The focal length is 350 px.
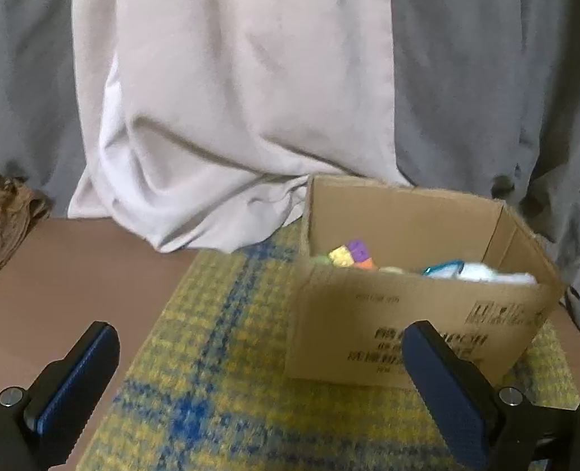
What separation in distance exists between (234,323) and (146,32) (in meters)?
0.340

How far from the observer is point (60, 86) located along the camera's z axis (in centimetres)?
48.6

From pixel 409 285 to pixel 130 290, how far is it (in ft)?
1.114

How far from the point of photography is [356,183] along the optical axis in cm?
35.4

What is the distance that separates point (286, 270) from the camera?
18.15 inches

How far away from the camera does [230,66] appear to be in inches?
15.59

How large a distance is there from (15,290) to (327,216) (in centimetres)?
44.0

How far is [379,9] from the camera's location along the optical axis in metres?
0.391

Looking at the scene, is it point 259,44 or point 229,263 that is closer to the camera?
point 259,44

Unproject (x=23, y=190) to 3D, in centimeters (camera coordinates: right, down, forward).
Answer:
(-51.6, -8.6, 52.4)

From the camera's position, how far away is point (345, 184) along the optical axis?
355mm

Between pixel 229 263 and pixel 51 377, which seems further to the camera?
pixel 229 263

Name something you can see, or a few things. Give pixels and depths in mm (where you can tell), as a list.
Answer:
- multicoloured cube toy [356,251]: 376 mm
- round brown table [50,293]: 381 mm
- open cardboard box [408,316]

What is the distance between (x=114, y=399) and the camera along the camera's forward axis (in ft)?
0.904

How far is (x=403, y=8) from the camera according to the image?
14.69 inches

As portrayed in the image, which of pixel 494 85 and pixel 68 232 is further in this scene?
pixel 68 232

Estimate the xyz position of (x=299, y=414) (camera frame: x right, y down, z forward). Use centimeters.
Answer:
(1.2, 16.5, 28.9)

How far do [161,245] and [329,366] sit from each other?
0.292 metres
